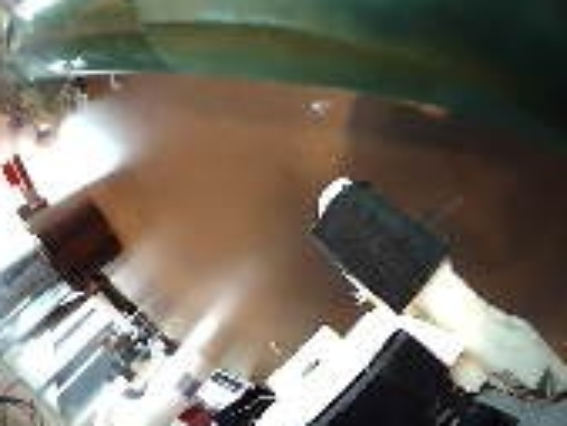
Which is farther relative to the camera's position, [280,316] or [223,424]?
[223,424]

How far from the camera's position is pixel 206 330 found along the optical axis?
12.46 inches

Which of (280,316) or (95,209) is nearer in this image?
(280,316)

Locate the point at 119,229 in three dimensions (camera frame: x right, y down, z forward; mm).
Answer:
(-199, 22, 269)

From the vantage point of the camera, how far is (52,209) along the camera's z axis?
0.24 meters

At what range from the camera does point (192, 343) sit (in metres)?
0.41

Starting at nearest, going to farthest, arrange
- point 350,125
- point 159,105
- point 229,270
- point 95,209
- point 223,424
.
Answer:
point 350,125 < point 159,105 < point 229,270 < point 95,209 < point 223,424

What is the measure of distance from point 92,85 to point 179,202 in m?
0.11

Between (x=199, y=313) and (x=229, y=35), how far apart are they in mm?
309

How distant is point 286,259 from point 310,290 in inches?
1.02

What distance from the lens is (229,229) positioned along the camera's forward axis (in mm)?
159

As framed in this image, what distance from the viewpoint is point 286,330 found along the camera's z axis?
0.20 meters

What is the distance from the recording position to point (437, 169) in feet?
0.28

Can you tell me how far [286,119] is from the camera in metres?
0.10

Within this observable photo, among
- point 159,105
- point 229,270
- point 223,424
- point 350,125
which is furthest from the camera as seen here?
point 223,424

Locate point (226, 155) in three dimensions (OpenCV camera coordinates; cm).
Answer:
(-2.8, -2.9, 12.4)

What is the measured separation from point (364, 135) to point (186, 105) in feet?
0.28

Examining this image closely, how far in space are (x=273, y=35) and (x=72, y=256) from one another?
0.33m

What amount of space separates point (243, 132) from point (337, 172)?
0.150 ft

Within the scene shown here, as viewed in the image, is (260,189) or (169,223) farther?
(169,223)

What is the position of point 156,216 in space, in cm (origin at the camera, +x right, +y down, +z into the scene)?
(-10.8, 0.4, 19.8)

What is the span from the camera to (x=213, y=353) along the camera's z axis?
383 mm

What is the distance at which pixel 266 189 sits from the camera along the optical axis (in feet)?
0.41
